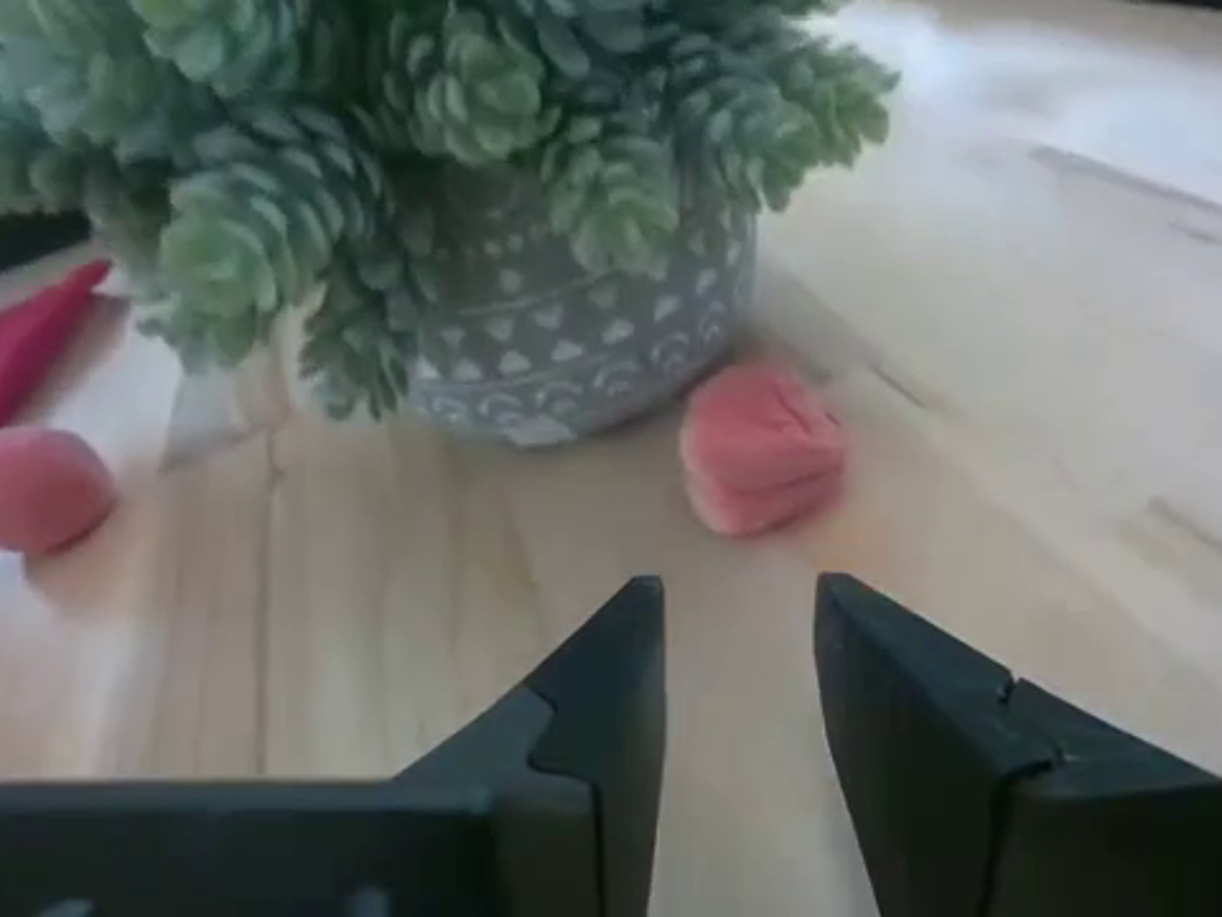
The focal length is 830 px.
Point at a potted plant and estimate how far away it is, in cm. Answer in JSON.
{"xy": [413, 143], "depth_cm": 11.2}
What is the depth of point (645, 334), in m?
0.152
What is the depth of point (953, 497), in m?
0.144
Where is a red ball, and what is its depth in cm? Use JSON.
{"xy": [29, 482], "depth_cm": 20.2}
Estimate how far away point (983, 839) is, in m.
0.061
